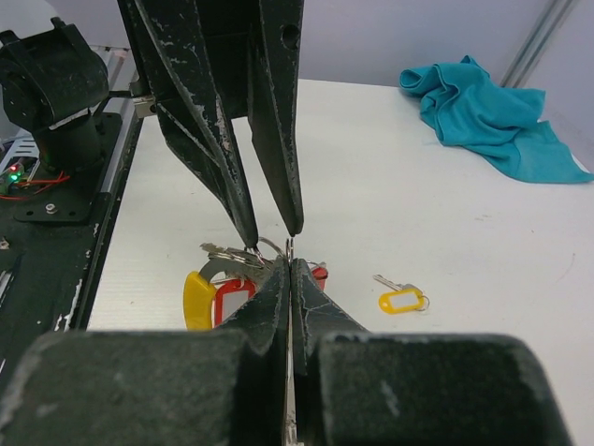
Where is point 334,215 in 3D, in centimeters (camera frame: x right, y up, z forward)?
(4.5, 0.8, 44.0)

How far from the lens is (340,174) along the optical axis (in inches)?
19.36

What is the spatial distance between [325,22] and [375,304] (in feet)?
1.66

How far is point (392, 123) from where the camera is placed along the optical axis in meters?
0.60

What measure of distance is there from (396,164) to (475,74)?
207 millimetres

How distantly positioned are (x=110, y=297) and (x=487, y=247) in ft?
1.38

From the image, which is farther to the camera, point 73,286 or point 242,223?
point 73,286

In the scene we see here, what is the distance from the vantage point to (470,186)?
1.690ft

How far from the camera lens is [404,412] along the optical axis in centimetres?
3.0

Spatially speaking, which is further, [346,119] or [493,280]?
[346,119]

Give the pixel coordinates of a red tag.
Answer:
(233, 296)

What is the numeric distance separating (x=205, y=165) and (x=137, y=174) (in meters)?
0.30

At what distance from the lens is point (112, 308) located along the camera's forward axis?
327mm

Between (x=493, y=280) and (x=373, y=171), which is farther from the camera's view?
(x=373, y=171)

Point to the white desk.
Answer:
(437, 204)

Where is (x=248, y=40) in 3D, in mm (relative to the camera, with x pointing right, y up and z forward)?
(-20, 76, 153)

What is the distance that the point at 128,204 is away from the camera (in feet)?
1.34

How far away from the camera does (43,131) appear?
36.4cm

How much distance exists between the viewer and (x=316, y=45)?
25.94 inches
